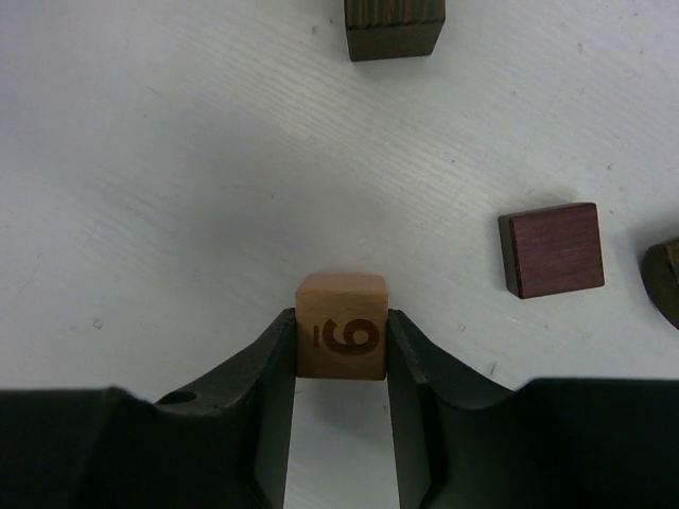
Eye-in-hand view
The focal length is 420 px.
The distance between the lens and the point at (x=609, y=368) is 0.158 meters.
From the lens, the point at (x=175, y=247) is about 0.161 meters away.
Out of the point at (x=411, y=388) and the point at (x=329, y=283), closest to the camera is the point at (x=411, y=388).
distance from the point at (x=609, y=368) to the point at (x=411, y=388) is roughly 0.112 meters
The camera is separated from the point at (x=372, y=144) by 0.152 meters.
